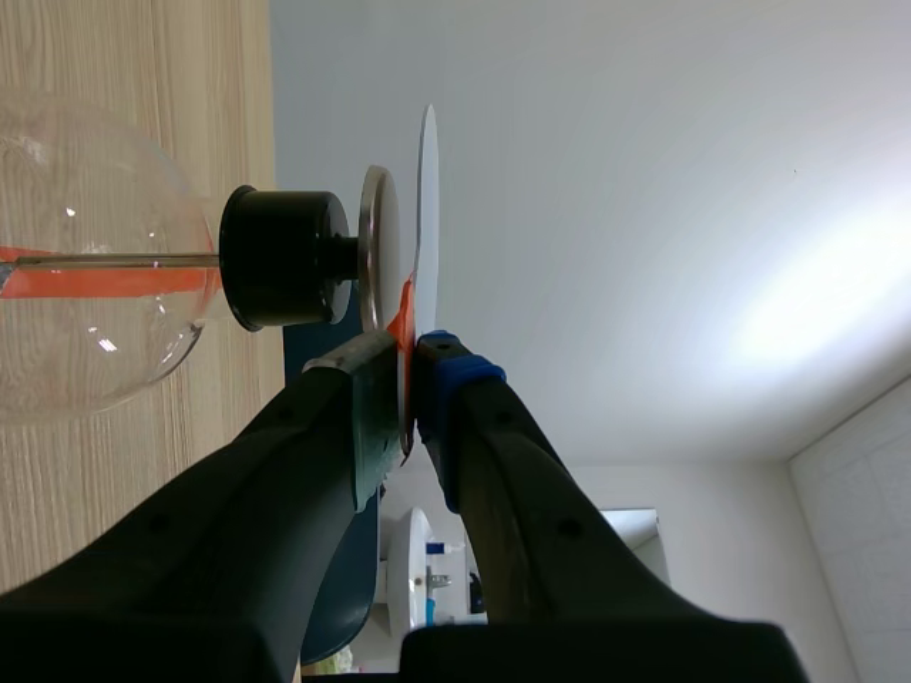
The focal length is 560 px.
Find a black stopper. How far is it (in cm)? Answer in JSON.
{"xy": [286, 248], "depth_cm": 14.0}
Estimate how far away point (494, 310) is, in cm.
158.7
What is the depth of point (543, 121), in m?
1.051
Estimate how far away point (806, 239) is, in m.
1.342
